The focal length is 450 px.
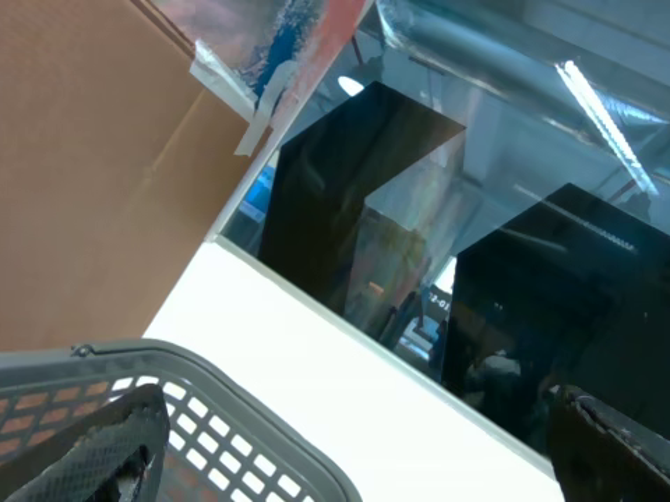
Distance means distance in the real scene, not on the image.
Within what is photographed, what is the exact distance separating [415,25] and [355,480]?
873 mm

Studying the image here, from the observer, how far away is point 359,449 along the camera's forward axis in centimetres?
76.5

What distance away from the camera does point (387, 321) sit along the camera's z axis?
0.826 m

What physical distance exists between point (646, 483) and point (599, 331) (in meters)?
0.797

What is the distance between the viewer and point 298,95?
86.8 centimetres

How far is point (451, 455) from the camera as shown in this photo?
28.71 inches

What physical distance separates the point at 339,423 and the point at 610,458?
75.6 cm

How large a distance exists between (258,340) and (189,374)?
29.8 centimetres

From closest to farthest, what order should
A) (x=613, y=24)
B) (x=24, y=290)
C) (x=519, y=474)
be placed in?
(x=24, y=290) → (x=519, y=474) → (x=613, y=24)

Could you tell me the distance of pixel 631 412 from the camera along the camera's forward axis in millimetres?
715

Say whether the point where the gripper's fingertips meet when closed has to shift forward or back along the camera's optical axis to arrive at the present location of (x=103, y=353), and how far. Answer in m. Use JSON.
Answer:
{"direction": "forward", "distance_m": 0.350}

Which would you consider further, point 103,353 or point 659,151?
point 659,151

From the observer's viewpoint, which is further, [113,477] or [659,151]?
[659,151]

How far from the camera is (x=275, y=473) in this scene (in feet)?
1.633

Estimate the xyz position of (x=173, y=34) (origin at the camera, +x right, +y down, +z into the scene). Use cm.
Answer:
(-20.4, -27.6, 58.2)

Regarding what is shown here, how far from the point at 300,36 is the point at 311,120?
0.169m

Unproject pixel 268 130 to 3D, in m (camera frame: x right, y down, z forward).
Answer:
(-0.123, -0.225, 0.850)

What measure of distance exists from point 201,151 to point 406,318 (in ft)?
1.486

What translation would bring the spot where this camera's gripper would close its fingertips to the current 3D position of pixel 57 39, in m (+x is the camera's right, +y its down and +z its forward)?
(-0.289, -0.253, 0.382)

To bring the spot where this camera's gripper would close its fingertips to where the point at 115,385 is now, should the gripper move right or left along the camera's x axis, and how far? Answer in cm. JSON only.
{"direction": "left", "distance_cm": 23.3}

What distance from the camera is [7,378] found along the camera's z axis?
1.163 feet

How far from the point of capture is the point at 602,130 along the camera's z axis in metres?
0.804

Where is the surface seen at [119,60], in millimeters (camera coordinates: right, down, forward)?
(-254, -225, 542)

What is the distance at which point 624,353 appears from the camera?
730 mm

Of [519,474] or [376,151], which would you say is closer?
[519,474]

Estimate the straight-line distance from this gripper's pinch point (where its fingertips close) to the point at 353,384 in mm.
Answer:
719

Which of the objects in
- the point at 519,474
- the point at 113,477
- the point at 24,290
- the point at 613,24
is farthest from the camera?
the point at 613,24
